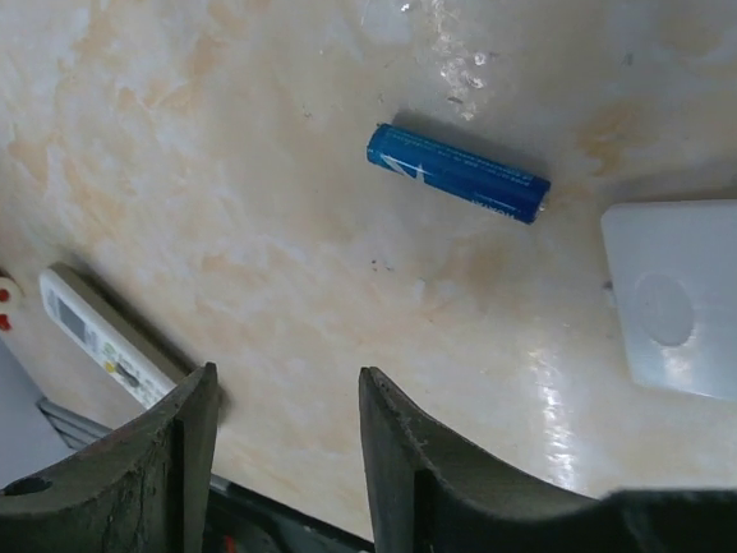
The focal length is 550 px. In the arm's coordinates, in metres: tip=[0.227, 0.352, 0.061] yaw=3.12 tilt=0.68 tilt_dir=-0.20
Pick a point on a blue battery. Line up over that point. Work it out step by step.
Blue battery: pixel (500, 187)
Going straight down, the gripper lands at: (381, 285)
Offset right in the image: about 0.030 m
Offset up in the image: about 0.053 m
Image right, in the arm's axes = (cos(yaw), sin(yaw)) = (cos(3.12), sin(3.12)) = (-1.000, 0.022)
Image up, in the arm's axes = (-sin(yaw), cos(yaw)) = (-0.022, -1.000)
Move = offset right * image right + offset up * image up = 0.030 * (-1.000, 0.022) + 0.053 * (-0.022, -1.000) = (-0.031, -0.052) m
Goal = tip + move = (0.227, 0.352) + (-0.031, -0.052) = (0.196, 0.300) m
Length of the move = sqrt((-0.031)^2 + (-0.052)^2) = 0.061 m
Lined up before moving (within 0.02 m)? 0.061 >= 0.02, so no
